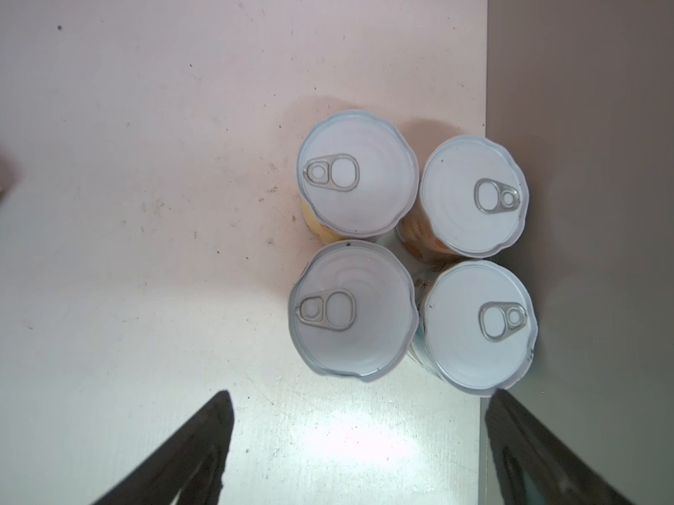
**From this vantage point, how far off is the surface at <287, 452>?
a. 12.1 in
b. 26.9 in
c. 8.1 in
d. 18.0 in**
c

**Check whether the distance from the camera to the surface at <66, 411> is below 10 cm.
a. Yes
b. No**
b

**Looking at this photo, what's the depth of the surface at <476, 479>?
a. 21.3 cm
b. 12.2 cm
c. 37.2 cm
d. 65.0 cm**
a

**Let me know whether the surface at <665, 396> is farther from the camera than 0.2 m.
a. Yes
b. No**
b

